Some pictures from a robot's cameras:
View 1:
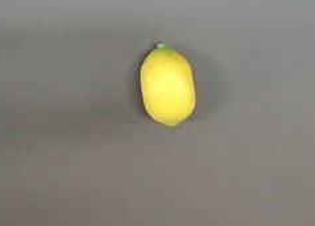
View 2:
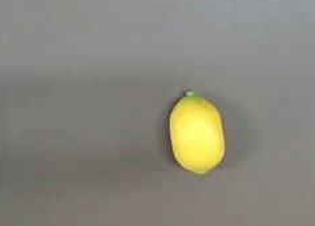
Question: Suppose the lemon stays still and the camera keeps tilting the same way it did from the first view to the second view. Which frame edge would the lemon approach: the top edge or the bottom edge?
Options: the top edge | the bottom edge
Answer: the bottom edge

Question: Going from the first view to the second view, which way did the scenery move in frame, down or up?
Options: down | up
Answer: down

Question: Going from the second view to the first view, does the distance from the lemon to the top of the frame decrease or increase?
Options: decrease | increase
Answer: decrease

